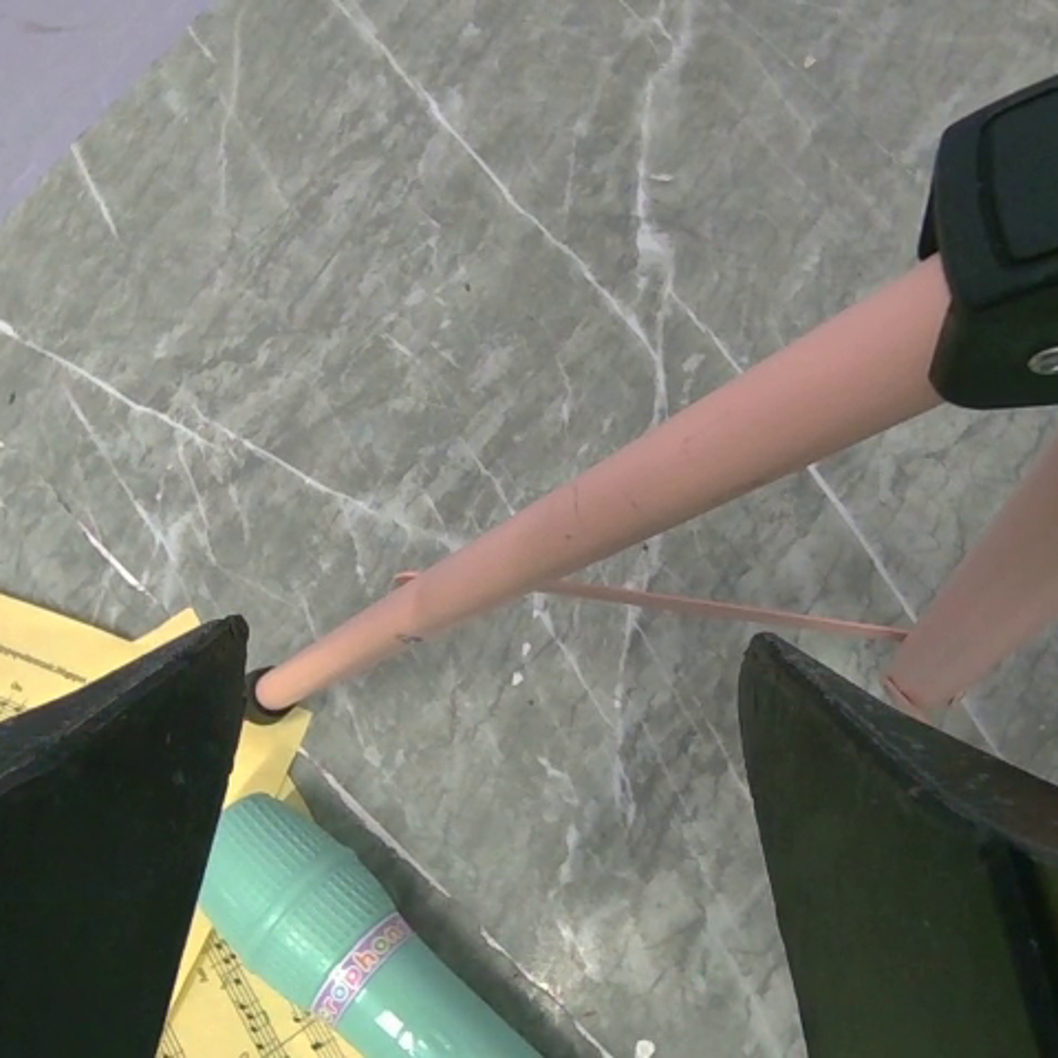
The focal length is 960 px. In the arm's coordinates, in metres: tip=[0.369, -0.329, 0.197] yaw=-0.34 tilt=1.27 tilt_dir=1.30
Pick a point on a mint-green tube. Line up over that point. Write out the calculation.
Mint-green tube: pixel (300, 909)
Where the gripper would land: (623, 786)
Error right in the image ≈ -0.092 m
Error up in the image ≈ -0.039 m
Image right, in the arm's axes = (cos(yaw), sin(yaw)) = (cos(-0.34), sin(-0.34)) = (0.943, -0.333)
Image up, in the arm's axes = (-sin(yaw), cos(yaw)) = (0.333, 0.943)
Move = error right × image right + error up × image up = -0.092 × (0.943, -0.333) + (-0.039) × (0.333, 0.943) = (-0.100, -0.006) m
Target = tip + move = (0.369, -0.329) + (-0.100, -0.006) = (0.269, -0.335) m
Distance to move = √((-0.100)² + (-0.006)²) = 0.100 m
Lined up before moving (within 0.02 m)? 0.100 ≥ 0.02, so no
